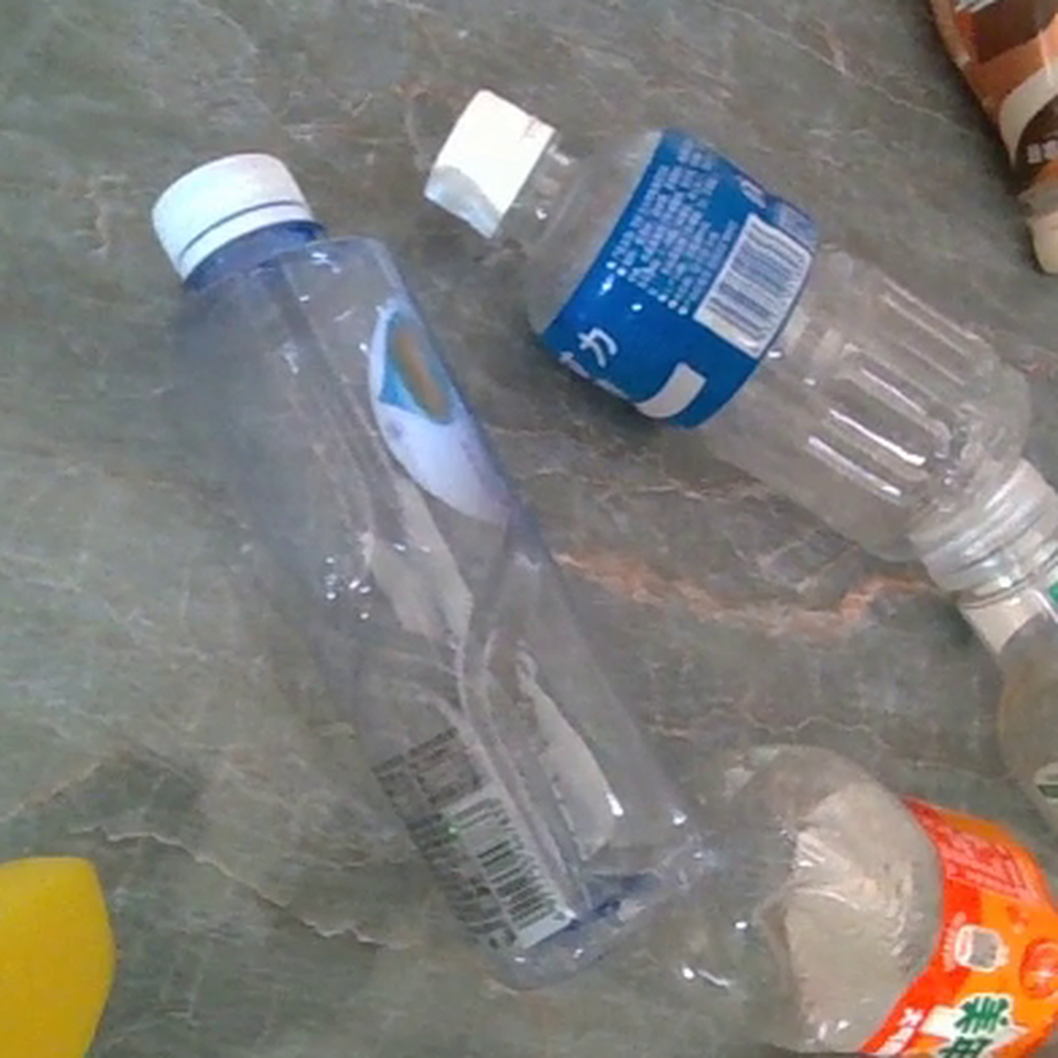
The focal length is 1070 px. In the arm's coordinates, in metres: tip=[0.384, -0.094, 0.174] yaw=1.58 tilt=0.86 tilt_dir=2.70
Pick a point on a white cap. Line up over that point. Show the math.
White cap: pixel (231, 198)
Going straight down, the gripper lands at: (303, 850)
Gap right in the picture ≈ -0.032 m
Gap up in the picture ≈ 0.130 m
Picture right, in the arm's axes = (cos(yaw), sin(yaw)) = (cos(1.58), sin(1.58)) = (-0.009, 1.000)
Picture up, in the arm's axes = (-sin(yaw), cos(yaw)) = (-1.000, -0.009)
Move = gap right · picture right + gap up · picture up = -0.032 · (-0.009, 1.000) + 0.130 · (-1.000, -0.009) = (-0.130, -0.033) m
Goal = tip + move = (0.384, -0.094) + (-0.130, -0.033) = (0.254, -0.127) m
Distance to move = √((-0.130)² + (-0.033)²) = 0.134 m
Lined up already (within 0.02 m)? 0.134 ≥ 0.02, so no
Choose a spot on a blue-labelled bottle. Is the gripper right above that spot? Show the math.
Blue-labelled bottle: pixel (550, 826)
Going straight down, the gripper lands at: (303, 850)
Gap right in the picture ≈ 0.037 m
Gap up in the picture ≈ 0.005 m
Picture right, in the arm's axes = (cos(yaw), sin(yaw)) = (cos(1.58), sin(1.58)) = (-0.009, 1.000)
Picture up, in the arm's axes = (-sin(yaw), cos(yaw)) = (-1.000, -0.009)
Move = gap right · picture right + gap up · picture up = 0.037 · (-0.009, 1.000) + 0.005 · (-1.000, -0.009) = (-0.005, 0.037) m
Goal = tip + move = (0.384, -0.094) + (-0.005, 0.037) = (0.379, -0.057) m
Distance to move = √((-0.005)² + 0.037²) = 0.037 m
Lined up (within 0.02 m)? 0.037 ≥ 0.02, so no
